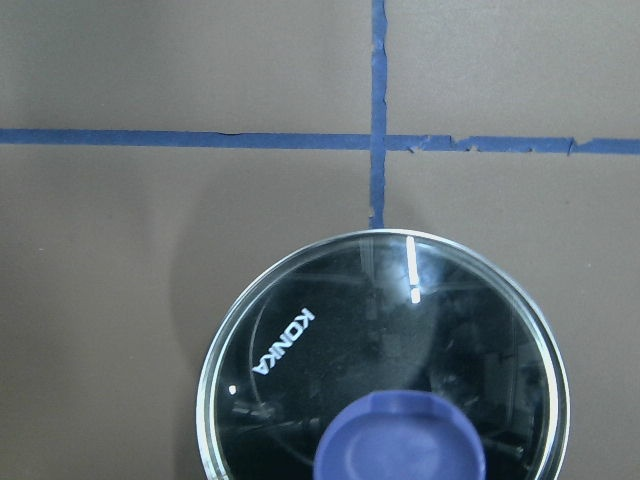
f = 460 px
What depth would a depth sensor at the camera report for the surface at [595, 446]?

12.4 inches.

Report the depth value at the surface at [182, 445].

12.4 inches.

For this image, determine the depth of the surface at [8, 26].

11.8 inches.

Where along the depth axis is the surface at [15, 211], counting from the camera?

12.0 inches.

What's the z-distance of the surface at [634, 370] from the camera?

12.2 inches.

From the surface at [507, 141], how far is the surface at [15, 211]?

12.9 inches.

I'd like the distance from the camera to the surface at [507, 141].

11.9 inches.

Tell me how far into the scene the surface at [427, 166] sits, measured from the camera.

11.9 inches.

